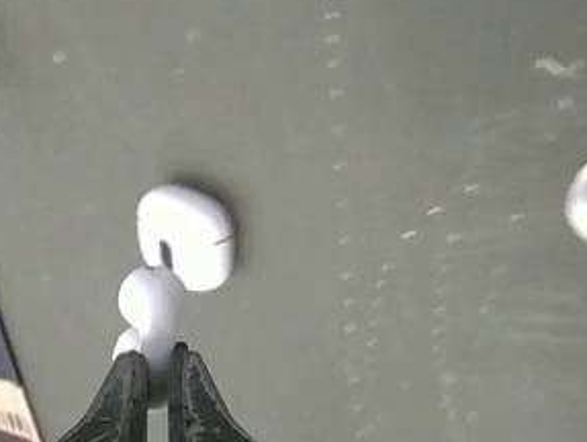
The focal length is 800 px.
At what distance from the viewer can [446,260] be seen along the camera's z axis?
11.57 inches

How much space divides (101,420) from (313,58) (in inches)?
8.87

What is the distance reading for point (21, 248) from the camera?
1.734 ft

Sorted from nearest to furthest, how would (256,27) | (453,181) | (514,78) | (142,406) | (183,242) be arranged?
(142,406)
(514,78)
(453,181)
(256,27)
(183,242)

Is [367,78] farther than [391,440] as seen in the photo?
No

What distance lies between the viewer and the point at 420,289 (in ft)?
1.003

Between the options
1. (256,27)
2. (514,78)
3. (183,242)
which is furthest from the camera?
(183,242)

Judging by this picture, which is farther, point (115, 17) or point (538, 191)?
point (115, 17)

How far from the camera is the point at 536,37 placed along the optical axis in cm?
24.8

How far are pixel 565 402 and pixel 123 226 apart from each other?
24.6 cm

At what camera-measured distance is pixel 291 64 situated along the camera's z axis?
1.035ft

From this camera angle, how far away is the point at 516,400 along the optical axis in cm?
29.2

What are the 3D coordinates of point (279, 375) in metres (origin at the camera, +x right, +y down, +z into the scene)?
(-0.007, 0.073, 0.379)

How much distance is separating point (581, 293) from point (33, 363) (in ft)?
1.401

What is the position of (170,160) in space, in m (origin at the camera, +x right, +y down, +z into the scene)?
(-0.060, -0.029, 0.386)

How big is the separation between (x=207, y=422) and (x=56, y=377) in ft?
1.588

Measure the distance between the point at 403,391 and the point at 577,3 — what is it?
0.161m

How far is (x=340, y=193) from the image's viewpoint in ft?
1.045

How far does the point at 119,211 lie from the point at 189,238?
88 millimetres

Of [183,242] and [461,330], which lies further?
[183,242]

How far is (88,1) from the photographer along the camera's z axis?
1.288ft

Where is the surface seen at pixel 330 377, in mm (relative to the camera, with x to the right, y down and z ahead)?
(15, 69, 356)

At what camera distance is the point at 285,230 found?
346 millimetres
